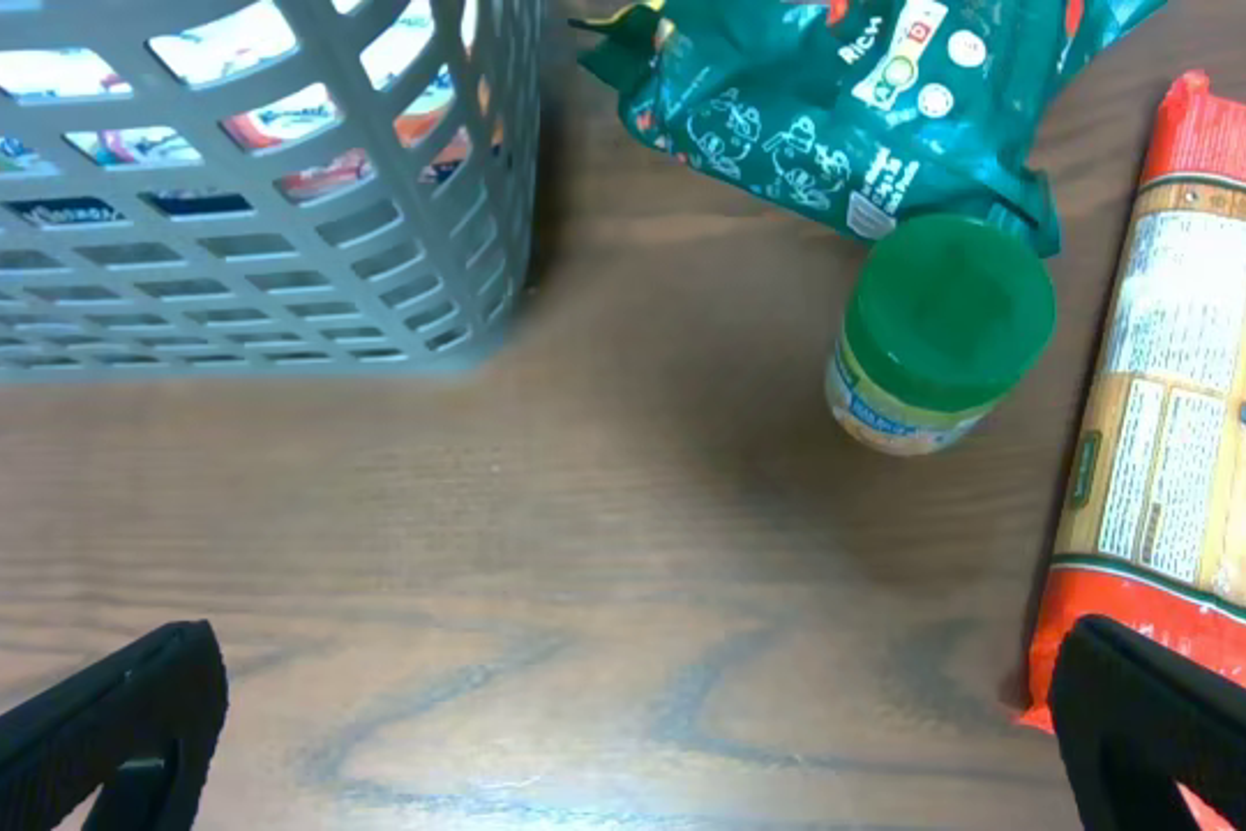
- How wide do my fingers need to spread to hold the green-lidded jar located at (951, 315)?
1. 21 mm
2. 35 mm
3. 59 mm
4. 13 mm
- 3
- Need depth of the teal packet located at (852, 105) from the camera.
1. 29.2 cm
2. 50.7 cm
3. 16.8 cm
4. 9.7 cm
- 1
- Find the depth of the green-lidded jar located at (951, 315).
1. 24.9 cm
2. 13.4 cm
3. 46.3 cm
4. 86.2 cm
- 1
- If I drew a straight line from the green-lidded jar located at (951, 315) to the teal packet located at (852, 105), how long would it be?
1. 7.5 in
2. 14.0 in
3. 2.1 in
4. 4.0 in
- 4
